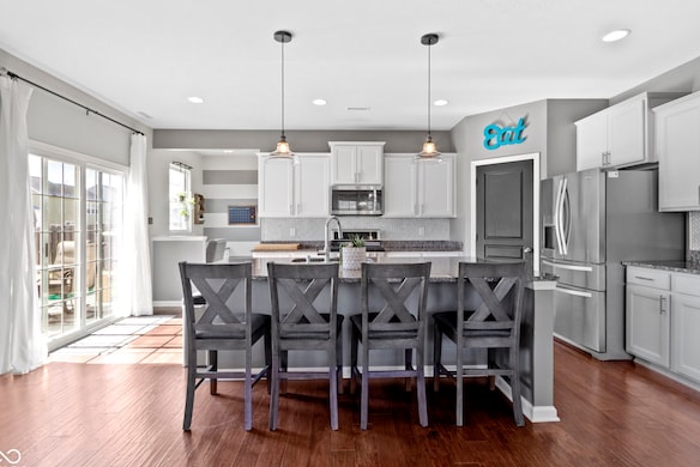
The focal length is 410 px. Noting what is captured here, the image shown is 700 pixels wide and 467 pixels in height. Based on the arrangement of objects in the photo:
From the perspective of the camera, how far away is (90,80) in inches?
159

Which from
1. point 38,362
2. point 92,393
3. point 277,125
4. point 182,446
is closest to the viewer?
point 182,446

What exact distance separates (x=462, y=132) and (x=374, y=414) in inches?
164

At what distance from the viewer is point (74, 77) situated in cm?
393

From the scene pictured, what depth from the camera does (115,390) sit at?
3.04 metres

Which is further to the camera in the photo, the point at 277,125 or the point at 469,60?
the point at 277,125

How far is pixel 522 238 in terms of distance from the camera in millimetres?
4841

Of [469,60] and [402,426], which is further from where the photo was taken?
[469,60]

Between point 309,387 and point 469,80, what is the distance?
3.19 metres

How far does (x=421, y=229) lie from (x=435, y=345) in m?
3.37

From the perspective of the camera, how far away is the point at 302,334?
8.06 ft

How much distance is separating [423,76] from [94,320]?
4.55 m

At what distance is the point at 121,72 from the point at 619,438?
15.6 feet

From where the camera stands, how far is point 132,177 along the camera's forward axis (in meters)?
5.31

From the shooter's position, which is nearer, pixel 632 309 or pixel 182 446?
pixel 182 446

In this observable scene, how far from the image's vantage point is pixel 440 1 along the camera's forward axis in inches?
101

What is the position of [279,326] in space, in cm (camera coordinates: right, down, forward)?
(-42, 55, 245)

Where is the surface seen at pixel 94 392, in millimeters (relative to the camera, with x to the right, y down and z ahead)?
(-1870, 1160, 3023)

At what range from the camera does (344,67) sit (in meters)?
3.65

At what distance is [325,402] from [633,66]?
153 inches

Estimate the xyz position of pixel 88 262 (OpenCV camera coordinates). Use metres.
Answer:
(-2.95, 0.33, 4.63)

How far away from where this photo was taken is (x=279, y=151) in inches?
134

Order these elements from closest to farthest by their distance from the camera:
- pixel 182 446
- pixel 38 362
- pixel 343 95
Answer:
pixel 182 446 → pixel 38 362 → pixel 343 95
